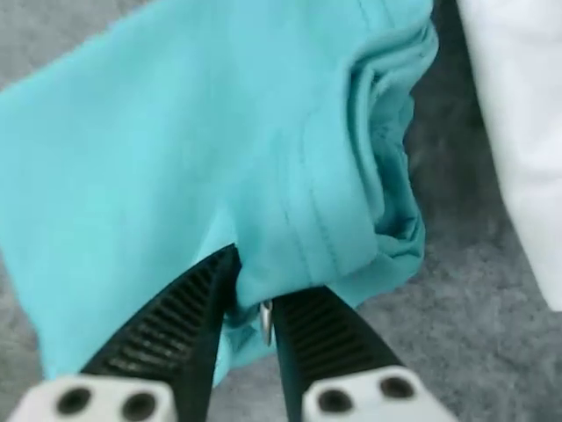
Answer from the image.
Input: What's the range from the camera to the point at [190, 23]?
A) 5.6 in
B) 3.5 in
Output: A
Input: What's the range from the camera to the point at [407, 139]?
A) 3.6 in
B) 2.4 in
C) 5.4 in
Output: C
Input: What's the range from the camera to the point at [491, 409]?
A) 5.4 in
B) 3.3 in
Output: A
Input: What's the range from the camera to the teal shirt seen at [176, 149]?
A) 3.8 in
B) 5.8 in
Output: B
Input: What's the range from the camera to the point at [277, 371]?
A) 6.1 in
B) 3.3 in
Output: A
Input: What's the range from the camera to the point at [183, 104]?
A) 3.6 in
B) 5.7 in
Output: B
